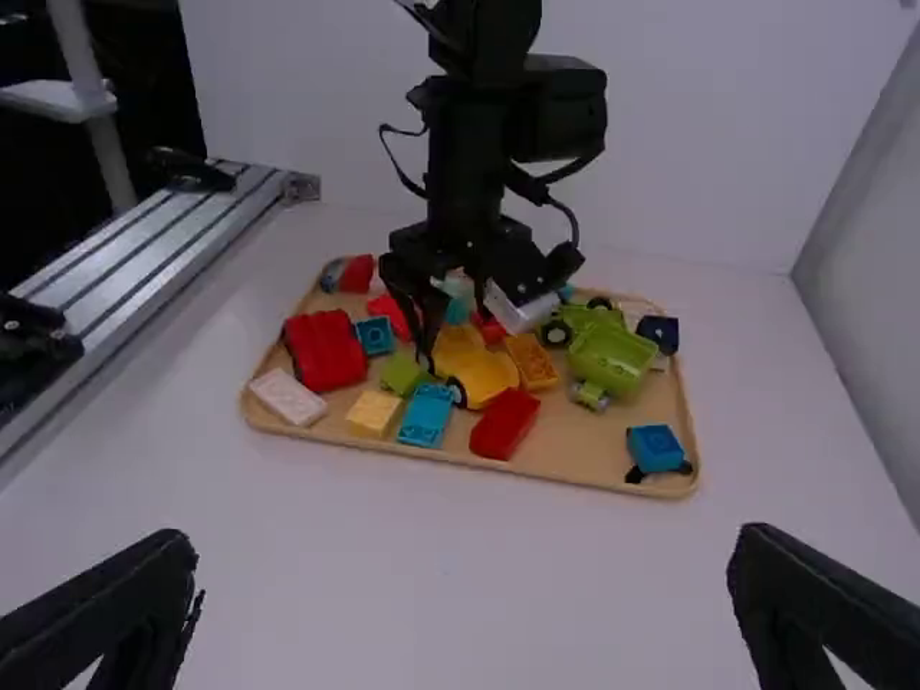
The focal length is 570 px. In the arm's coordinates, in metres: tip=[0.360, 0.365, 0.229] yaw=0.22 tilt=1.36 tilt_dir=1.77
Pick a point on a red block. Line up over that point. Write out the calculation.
Red block: pixel (503, 423)
Where the gripper would land: below the image
Error right in the image ≈ 0.054 m
Error up in the image ≈ 0.264 m
Image right, in the arm's axes = (cos(yaw), sin(yaw)) = (cos(0.22), sin(0.22)) = (0.976, 0.218)
Image up, in the arm's axes = (-sin(yaw), cos(yaw)) = (-0.218, 0.976)
Move = error right × image right + error up × image up = 0.054 × (0.976, 0.218) + 0.264 × (-0.218, 0.976) = (-0.005, 0.269) m
New position = tip + move = (0.360, 0.365) + (-0.005, 0.269) = (0.355, 0.634) m
Length of the move = √((-0.005)² + 0.269²) = 0.269 m
Lined up already (within 0.02 m)? 0.269 ≥ 0.02, so no
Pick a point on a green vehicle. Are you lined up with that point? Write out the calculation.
Green vehicle: pixel (611, 358)
Where the gripper would land: below the image
Error right in the image ≈ 0.152 m
Error up in the image ≈ 0.334 m
Image right, in the arm's axes = (cos(yaw), sin(yaw)) = (cos(0.22), sin(0.22)) = (0.976, 0.218)
Image up, in the arm's axes = (-sin(yaw), cos(yaw)) = (-0.218, 0.976)
Move = error right × image right + error up × image up = 0.152 × (0.976, 0.218) + 0.334 × (-0.218, 0.976) = (0.076, 0.359) m
New position = tip + move = (0.360, 0.365) + (0.076, 0.359) = (0.436, 0.724) m
Length of the move = √(0.076² + 0.359²) = 0.367 m
Lined up (within 0.02 m)? 0.367 ≥ 0.02, so no
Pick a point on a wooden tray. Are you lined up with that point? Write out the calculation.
Wooden tray: pixel (575, 466)
Where the gripper would land: below the image
Error right in the image ≈ 0.113 m
Error up in the image ≈ 0.243 m
Image right, in the arm's axes = (cos(yaw), sin(yaw)) = (cos(0.22), sin(0.22)) = (0.976, 0.218)
Image up, in the arm's axes = (-sin(yaw), cos(yaw)) = (-0.218, 0.976)
Move = error right × image right + error up × image up = 0.113 × (0.976, 0.218) + 0.243 × (-0.218, 0.976) = (0.057, 0.262) m
New position = tip + move = (0.360, 0.365) + (0.057, 0.262) = (0.417, 0.627) m
Length of the move = √(0.057² + 0.262²) = 0.268 m
Lined up (within 0.02 m)? 0.268 ≥ 0.02, so no
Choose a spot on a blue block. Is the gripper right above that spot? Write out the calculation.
Blue block: pixel (427, 414)
Where the gripper would land: below the image
Error right in the image ≈ -0.007 m
Error up in the image ≈ 0.271 m
Image right, in the arm's axes = (cos(yaw), sin(yaw)) = (cos(0.22), sin(0.22)) = (0.976, 0.218)
Image up, in the arm's axes = (-sin(yaw), cos(yaw)) = (-0.218, 0.976)
Move = error right × image right + error up × image up = -0.007 × (0.976, 0.218) + 0.271 × (-0.218, 0.976) = (-0.066, 0.263) m
New position = tip + move = (0.360, 0.365) + (-0.066, 0.263) = (0.294, 0.628) m
Length of the move = √((-0.066)² + 0.263²) = 0.271 m
Lined up (within 0.02 m)? 0.271 ≥ 0.02, so no
